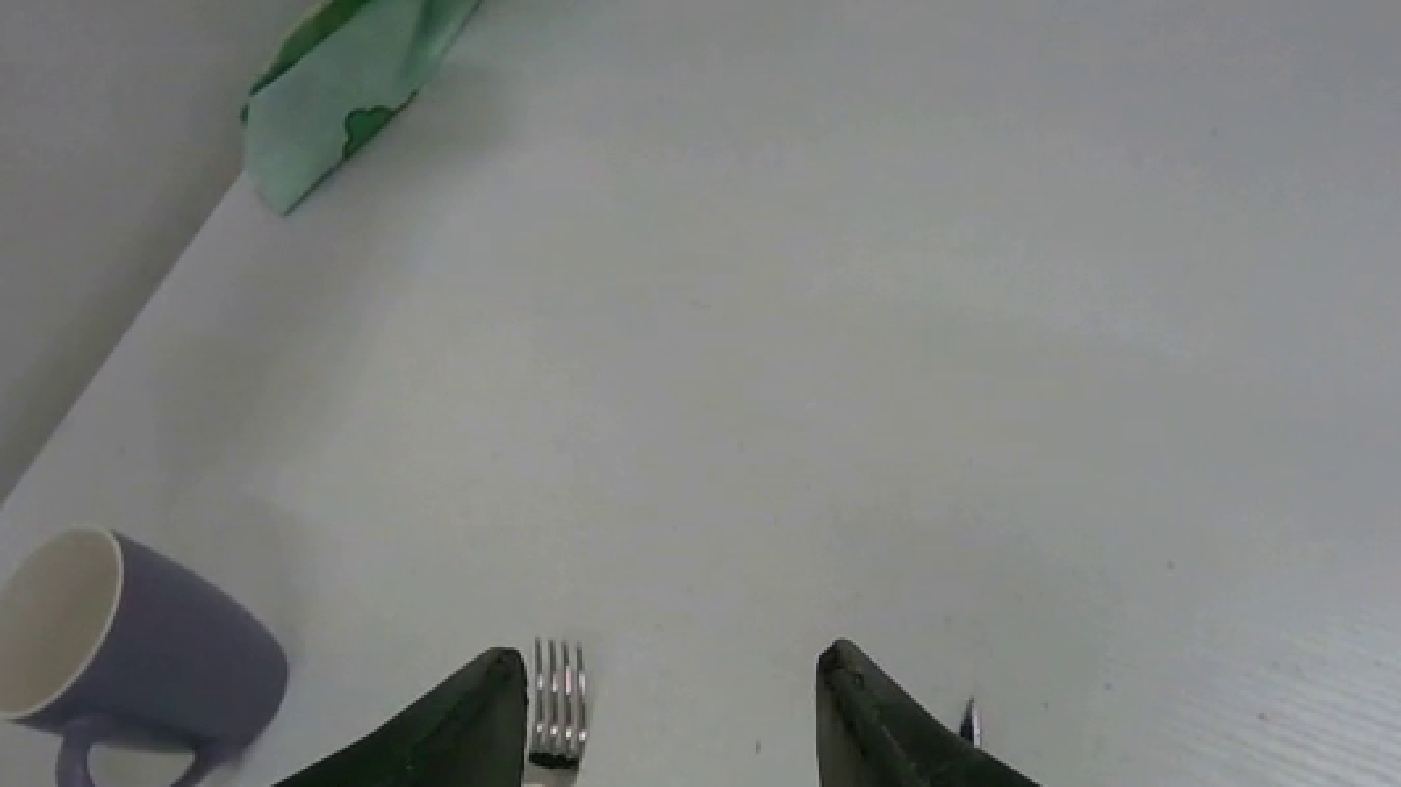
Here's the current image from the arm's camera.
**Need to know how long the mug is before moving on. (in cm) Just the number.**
11.4

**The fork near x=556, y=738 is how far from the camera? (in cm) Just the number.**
40.9

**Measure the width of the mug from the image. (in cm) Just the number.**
8.1

